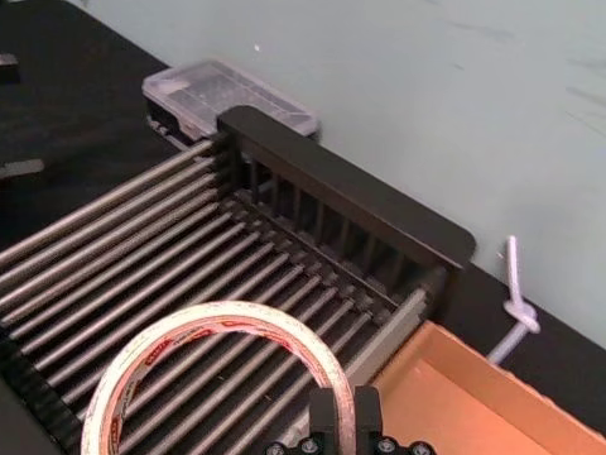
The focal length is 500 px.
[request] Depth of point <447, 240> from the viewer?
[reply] 299 mm
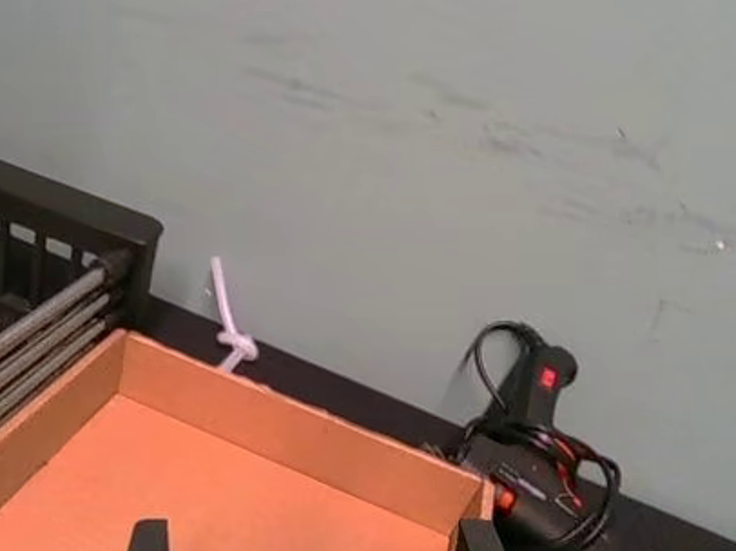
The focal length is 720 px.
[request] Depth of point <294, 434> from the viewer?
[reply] 351 mm
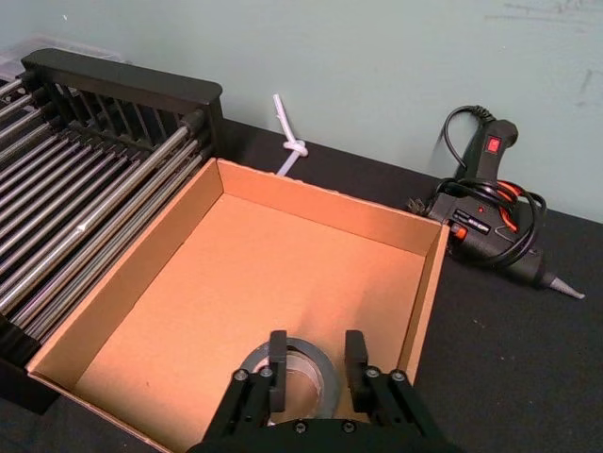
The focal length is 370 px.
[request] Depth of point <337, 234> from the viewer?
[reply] 310 mm
